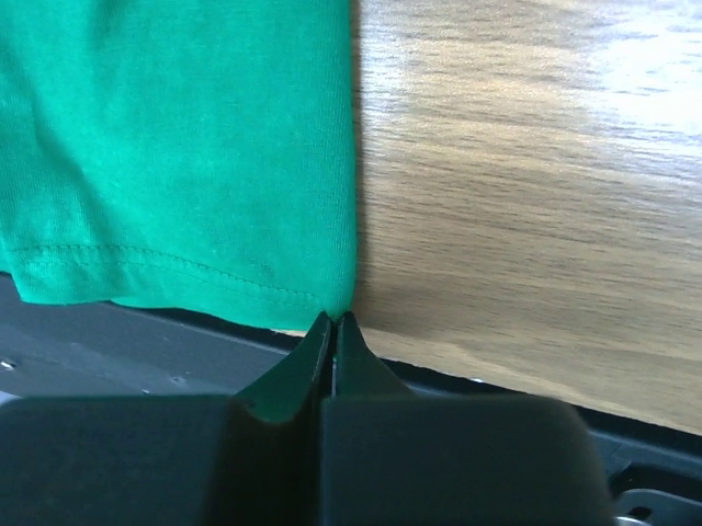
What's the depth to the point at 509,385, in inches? 5.9 inches.
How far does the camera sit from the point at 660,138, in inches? 3.5 inches.
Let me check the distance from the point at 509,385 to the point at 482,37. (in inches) 4.4 inches.
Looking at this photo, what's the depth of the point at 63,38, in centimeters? 11.6 centimeters.
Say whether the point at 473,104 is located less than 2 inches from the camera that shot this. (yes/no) No.
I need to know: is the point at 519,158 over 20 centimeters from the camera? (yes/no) No.
